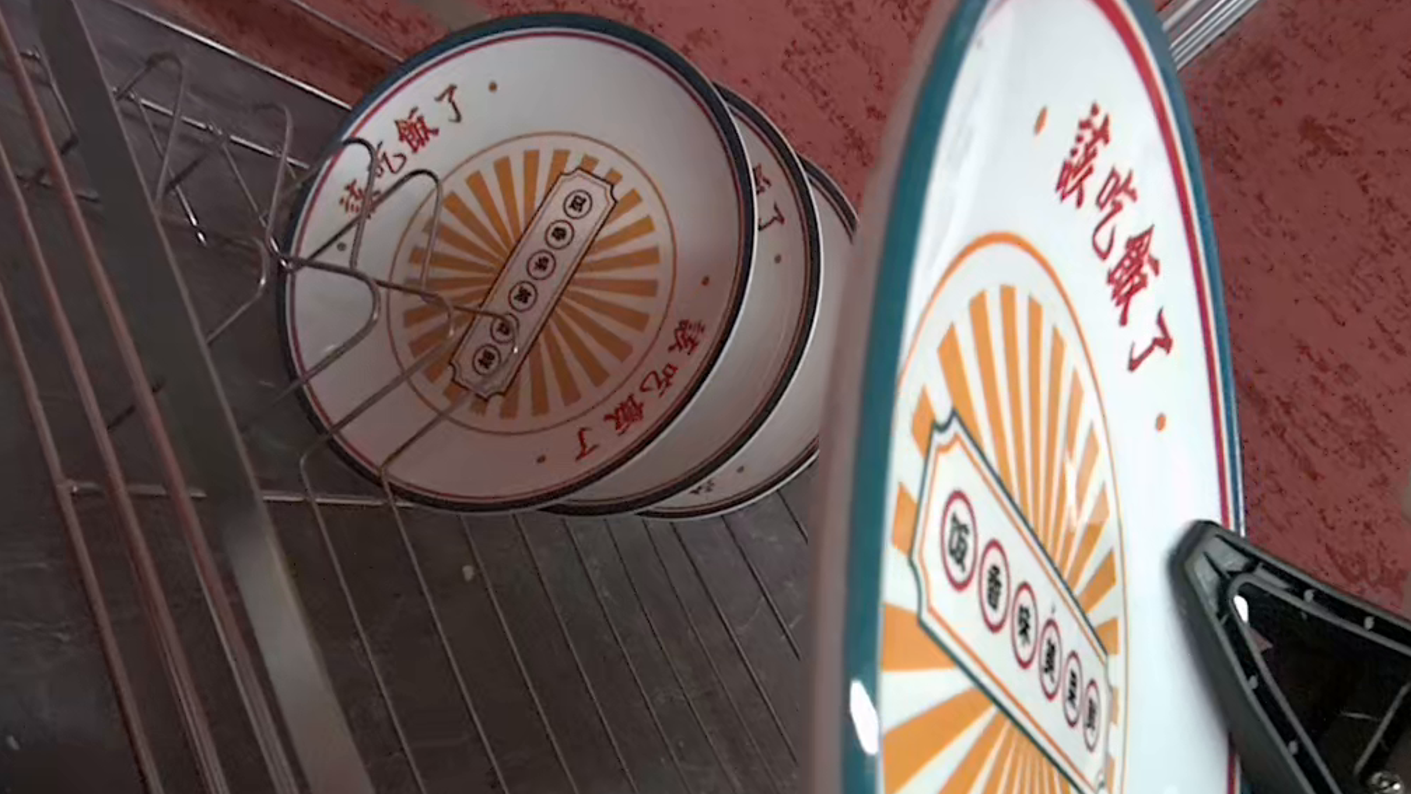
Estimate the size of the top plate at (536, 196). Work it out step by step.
Physical size ≈ 17.8 cm
Opposite edges: (401, 491), (641, 32)
Size in the image = sqrt((641 - 401)^2 + (491 - 32)^2) = 518 px
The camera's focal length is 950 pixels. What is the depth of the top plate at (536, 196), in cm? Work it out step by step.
Distance = focal length * physical size / size in the image = 950 * 17.8 / 518 = 32.6 cm
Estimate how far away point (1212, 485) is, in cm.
22.2
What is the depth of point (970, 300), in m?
0.130
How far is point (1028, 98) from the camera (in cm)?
13.8
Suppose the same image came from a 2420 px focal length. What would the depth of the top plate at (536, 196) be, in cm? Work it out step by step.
Distance = focal length * physical size / size in the image = 2420 * 17.8 / 518 = 83.2 cm
